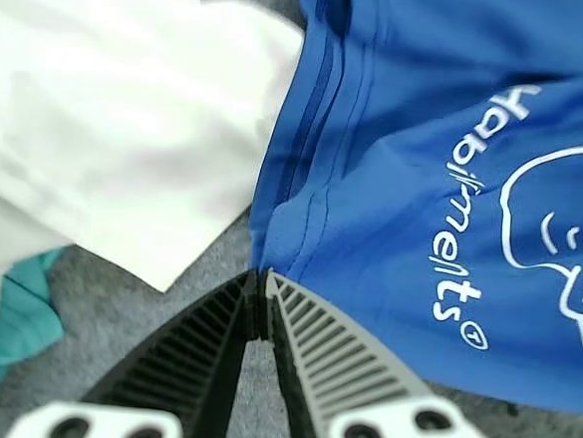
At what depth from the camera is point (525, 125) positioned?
0.675 feet

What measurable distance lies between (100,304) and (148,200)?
2.71 inches

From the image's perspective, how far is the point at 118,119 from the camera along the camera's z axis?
0.612 ft

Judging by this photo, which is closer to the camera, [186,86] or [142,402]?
[142,402]

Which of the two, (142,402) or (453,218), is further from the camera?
(453,218)

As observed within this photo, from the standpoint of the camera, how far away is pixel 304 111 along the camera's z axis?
201mm

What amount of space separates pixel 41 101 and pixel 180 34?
62 mm

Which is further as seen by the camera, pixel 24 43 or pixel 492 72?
pixel 492 72

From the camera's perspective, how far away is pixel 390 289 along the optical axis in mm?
203

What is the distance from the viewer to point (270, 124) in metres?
0.213

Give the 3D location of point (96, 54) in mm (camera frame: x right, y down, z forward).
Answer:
(-77, -65, 176)

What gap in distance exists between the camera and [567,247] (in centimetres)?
20.8

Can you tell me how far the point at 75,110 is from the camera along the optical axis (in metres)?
0.176

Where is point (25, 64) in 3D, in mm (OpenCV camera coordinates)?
(-98, -57, 164)

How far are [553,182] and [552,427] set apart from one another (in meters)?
0.134

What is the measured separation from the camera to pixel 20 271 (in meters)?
0.220

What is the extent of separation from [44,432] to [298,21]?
21.2 centimetres
